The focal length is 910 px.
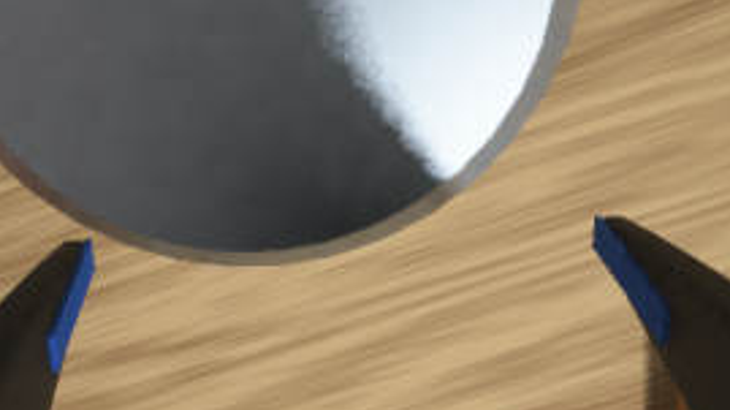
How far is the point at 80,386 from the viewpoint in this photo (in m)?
0.25

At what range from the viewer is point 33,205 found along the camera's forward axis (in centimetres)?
22.2

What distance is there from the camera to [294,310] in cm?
24.2

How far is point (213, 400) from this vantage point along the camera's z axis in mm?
253

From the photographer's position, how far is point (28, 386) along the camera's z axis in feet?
0.41

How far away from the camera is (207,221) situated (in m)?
0.09

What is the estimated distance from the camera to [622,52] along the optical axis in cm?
21.8

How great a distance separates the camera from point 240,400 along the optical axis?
0.831 ft
